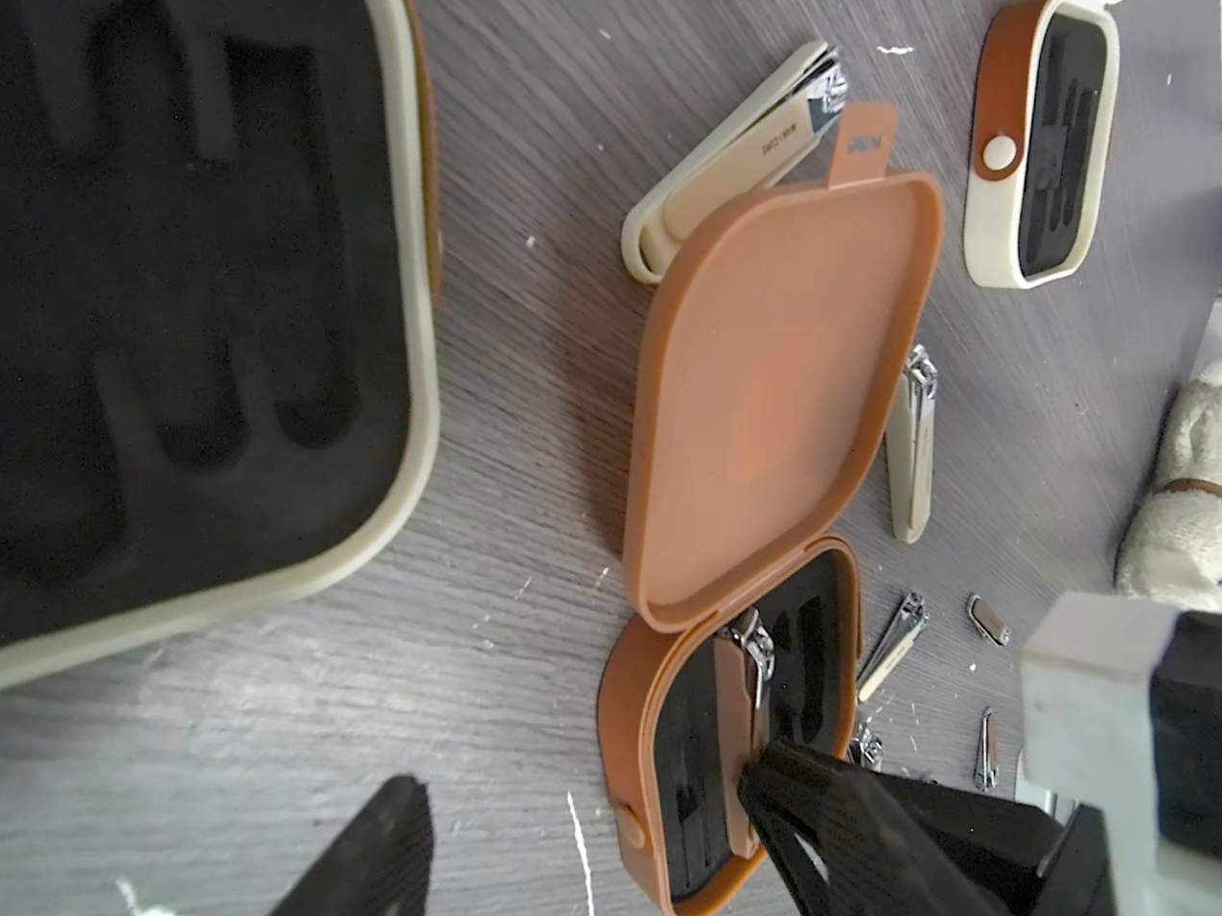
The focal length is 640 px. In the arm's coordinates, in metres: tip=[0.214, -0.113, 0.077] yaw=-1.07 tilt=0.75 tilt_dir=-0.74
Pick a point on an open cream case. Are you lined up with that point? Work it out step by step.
Open cream case: at (415, 194)
Spot straight below the gripper: (418, 640)
Gap right in the image: about -0.004 m
Gap up in the image: about 0.085 m
Image right, in the arm's axes = (cos(yaw), sin(yaw)) = (cos(-1.07), sin(-1.07)) = (0.480, -0.877)
Image up, in the arm's axes = (-sin(yaw), cos(yaw)) = (0.877, 0.480)
Move = gap right * image right + gap up * image up = -0.004 * (0.480, -0.877) + 0.085 * (0.877, 0.480) = (0.073, 0.044) m
Target = tip + move = (0.214, -0.113) + (0.073, 0.044) = (0.287, -0.069) m
Length of the move = sqrt(0.073^2 + 0.044^2) = 0.085 m
Lined up (within 0.02 m)? 0.085 >= 0.02, so no
